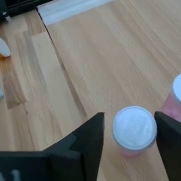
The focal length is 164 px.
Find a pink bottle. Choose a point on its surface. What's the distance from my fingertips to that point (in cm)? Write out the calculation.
Where the fingertips would meet: at (130, 119), depth ≈ 10.9 cm
Pink bottle: at (134, 131), depth ≈ 9.2 cm
Ahead = object depth − fingertip depth = 9.2 − 10.9 = -1.7 cm
Right of the fingertips ≈ 0.1 cm
Down from the fingertips ≈ 0.4 cm
Total distance = √(ahead² + right² + down²) = √((-1.7)² + 0.1² + 0.4²) = 1.7 cm
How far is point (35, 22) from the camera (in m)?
0.448
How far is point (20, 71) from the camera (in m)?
0.373
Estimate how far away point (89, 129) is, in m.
0.078
